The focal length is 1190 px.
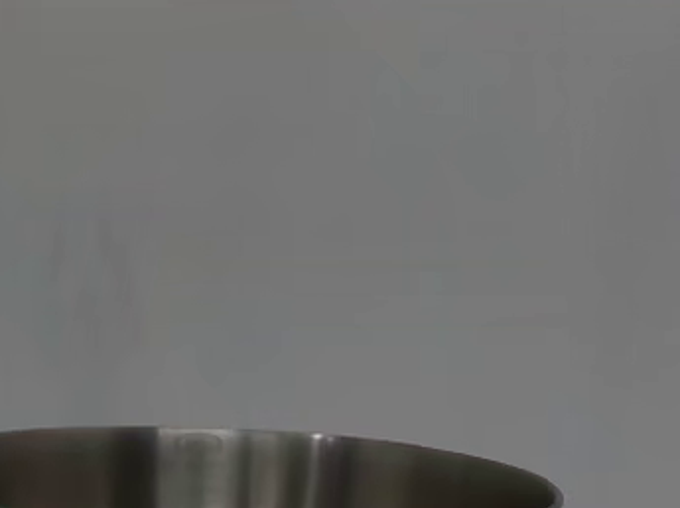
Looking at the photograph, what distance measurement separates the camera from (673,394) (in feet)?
2.063

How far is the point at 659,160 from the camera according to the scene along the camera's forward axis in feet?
2.068

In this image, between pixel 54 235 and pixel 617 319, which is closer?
pixel 617 319

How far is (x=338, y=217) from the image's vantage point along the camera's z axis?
0.721 metres

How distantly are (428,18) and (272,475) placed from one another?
0.292 meters

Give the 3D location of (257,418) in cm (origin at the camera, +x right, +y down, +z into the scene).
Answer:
(-5.2, 10.4, 75.2)

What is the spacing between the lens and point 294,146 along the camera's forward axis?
2.410 ft

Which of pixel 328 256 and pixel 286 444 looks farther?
pixel 328 256

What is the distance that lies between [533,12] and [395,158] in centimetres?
11.5

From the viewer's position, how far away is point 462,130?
0.683 meters

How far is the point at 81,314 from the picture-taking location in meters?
0.813

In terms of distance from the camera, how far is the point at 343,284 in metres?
0.721

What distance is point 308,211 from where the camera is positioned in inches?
28.78

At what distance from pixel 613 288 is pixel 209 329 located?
0.869 ft

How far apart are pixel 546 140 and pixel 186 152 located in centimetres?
24.0

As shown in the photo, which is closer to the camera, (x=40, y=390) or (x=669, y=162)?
(x=669, y=162)

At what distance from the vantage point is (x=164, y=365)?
2.571ft

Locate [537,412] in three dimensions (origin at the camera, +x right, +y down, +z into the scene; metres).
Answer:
(0.111, 0.090, 0.665)

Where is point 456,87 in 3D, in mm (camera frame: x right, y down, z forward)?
(66, -95, 684)

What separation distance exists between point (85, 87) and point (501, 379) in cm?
34.0

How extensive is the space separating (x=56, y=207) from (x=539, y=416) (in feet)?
1.181
